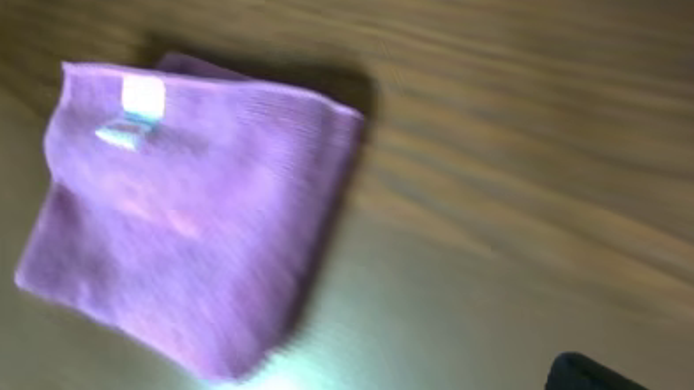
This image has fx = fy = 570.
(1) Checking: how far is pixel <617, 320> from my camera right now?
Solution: Around 25.2 centimeters.
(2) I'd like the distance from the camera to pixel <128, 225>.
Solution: Around 27.0 centimeters.
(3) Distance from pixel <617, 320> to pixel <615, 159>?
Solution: Around 6.6 centimeters.
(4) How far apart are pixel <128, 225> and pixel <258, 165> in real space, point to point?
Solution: Around 8.0 centimeters.
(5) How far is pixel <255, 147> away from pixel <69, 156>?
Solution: Around 10.2 centimeters.
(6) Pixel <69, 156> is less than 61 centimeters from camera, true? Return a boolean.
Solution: True
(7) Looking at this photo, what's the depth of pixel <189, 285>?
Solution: Around 25.1 centimeters.
